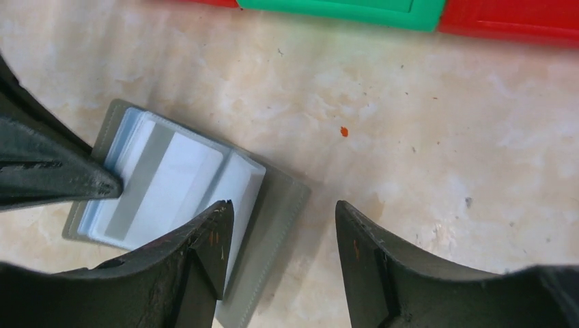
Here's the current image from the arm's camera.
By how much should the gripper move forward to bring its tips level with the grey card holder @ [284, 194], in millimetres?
about 38 millimetres
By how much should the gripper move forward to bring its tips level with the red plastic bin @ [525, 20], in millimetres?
about 66 millimetres
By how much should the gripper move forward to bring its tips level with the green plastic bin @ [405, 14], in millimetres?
about 83 millimetres
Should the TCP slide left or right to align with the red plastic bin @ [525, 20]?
right
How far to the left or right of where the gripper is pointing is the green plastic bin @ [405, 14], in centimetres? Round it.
7 centimetres right
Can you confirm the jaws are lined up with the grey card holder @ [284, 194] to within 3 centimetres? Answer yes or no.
no
